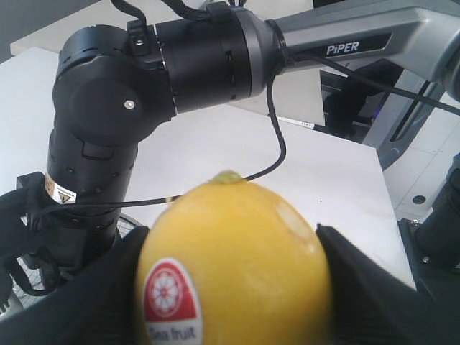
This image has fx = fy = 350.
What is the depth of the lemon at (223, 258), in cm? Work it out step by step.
Real span ≈ 4.9 cm
Endpoints: (139, 258), (325, 258)
Span in pixels = 325 - 139 = 186 px
Depth = focal length * real span / span in pixels = 350 * 4.9 / 186 = 9.2 cm
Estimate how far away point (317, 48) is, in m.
0.26
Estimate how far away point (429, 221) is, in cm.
50.2
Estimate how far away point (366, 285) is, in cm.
8.0
